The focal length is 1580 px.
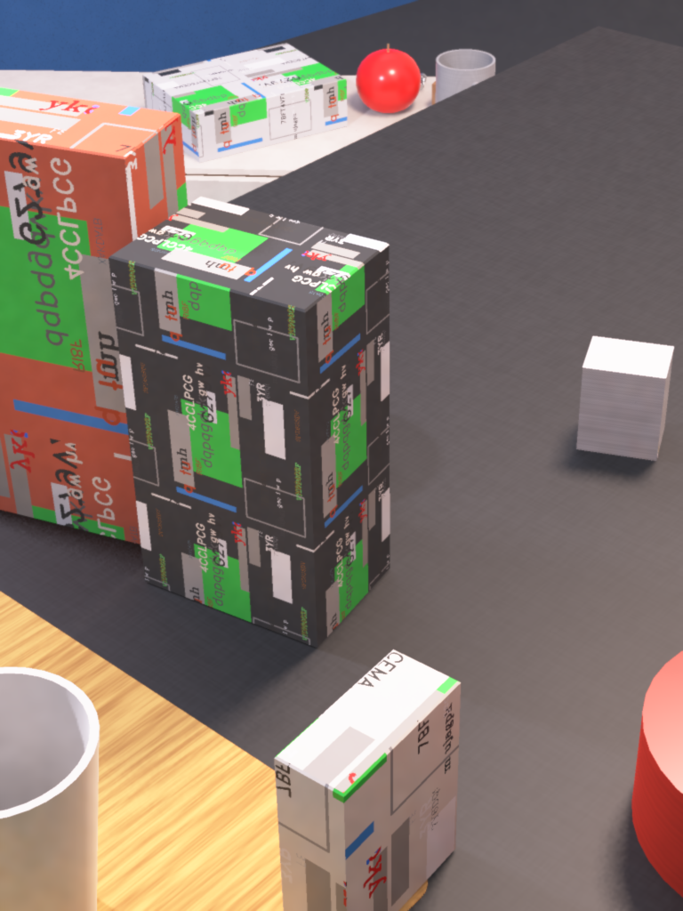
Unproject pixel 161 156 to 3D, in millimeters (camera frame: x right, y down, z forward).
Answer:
(-77, -127, 674)

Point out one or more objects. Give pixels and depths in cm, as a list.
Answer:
- block (624, 398): 79.9 cm

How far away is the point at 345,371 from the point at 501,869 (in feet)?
0.673

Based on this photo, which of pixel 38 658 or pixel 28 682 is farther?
pixel 38 658

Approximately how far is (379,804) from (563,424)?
354mm

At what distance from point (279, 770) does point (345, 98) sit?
1.580m

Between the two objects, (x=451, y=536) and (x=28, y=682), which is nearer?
(x=28, y=682)

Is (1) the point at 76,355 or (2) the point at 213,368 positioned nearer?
(2) the point at 213,368

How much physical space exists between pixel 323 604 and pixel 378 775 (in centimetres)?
17.1

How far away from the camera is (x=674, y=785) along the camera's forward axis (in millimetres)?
563

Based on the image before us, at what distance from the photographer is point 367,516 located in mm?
705

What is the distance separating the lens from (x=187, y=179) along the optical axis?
1927 millimetres

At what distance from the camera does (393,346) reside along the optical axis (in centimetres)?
91.5

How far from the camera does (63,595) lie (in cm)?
73.3

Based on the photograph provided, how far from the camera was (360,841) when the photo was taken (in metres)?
0.532

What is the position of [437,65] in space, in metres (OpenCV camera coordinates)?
(0.116, -0.473, 1.919)

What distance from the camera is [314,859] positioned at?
53.9 centimetres

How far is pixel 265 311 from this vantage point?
61.4 cm
